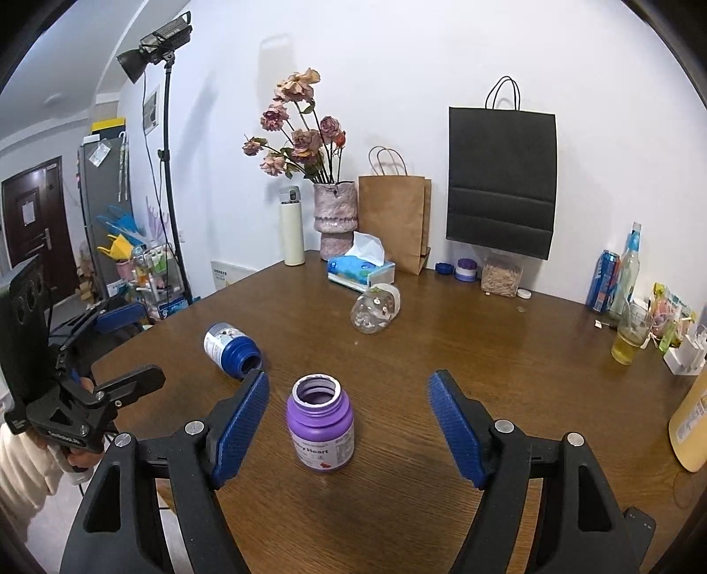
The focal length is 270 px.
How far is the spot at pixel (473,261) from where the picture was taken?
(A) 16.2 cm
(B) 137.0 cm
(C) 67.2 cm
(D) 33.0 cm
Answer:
(C) 67.2 cm
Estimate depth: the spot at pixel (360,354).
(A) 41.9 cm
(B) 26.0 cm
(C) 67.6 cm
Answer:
(A) 41.9 cm
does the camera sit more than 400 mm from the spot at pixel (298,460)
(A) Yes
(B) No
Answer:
(B) No
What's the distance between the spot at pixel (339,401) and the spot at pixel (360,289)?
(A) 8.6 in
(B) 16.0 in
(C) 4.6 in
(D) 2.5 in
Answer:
(B) 16.0 in
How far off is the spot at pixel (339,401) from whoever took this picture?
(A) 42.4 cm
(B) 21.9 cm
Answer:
(B) 21.9 cm
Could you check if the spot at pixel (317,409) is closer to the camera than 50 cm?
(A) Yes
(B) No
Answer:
(A) Yes
